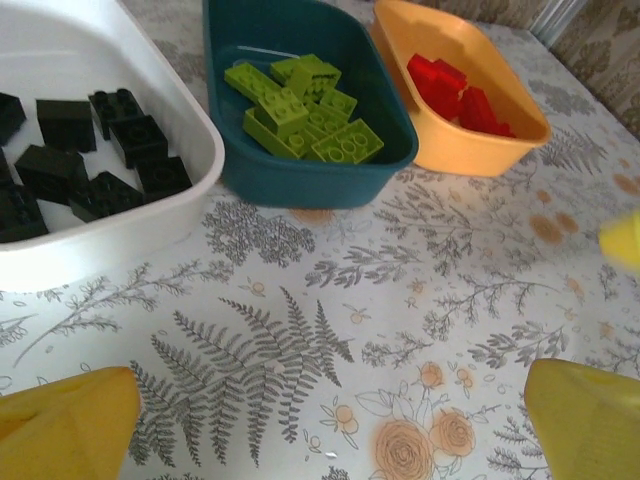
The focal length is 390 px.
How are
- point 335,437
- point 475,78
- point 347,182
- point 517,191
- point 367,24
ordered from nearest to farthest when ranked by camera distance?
point 335,437
point 347,182
point 517,191
point 475,78
point 367,24

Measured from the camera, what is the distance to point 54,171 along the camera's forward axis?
0.236m

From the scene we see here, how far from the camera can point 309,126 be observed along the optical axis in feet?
1.141

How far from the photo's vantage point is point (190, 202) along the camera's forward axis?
0.221 metres

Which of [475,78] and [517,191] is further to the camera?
[475,78]

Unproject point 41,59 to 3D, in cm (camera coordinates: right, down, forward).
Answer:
(-23.5, -15.1, 32.1)

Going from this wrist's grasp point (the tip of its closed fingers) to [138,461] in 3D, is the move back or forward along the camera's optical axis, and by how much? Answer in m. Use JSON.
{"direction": "forward", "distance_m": 0.102}

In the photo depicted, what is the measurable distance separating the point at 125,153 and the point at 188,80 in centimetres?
13.8

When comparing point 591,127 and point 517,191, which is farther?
point 591,127

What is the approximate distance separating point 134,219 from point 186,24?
325mm

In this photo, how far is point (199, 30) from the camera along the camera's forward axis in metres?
0.425

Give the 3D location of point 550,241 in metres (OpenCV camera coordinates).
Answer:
(0.236, 0.001, 0.402)

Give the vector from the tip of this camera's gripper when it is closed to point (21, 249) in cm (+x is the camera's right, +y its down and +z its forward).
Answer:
(-13.8, -3.0, 8.0)

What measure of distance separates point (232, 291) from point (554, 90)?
64.3 cm

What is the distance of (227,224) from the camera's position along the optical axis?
294mm

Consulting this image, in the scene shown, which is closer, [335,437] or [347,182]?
[335,437]

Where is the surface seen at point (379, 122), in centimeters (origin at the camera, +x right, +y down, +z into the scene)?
(5.2, -11.0, 36.1)

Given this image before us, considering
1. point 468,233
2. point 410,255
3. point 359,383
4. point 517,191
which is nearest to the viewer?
point 359,383

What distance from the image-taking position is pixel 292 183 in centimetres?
28.1

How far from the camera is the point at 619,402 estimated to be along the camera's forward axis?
2.68 inches

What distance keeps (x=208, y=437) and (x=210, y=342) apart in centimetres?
5.4

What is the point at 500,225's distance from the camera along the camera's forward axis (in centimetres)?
39.2

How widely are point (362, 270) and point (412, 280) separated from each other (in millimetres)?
44

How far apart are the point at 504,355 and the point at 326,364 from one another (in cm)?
14.7

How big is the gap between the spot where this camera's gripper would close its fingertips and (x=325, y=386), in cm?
16.4

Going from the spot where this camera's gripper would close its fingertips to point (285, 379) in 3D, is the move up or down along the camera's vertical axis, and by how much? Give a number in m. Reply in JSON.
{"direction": "down", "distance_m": 0.052}

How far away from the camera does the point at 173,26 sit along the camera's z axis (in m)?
0.416
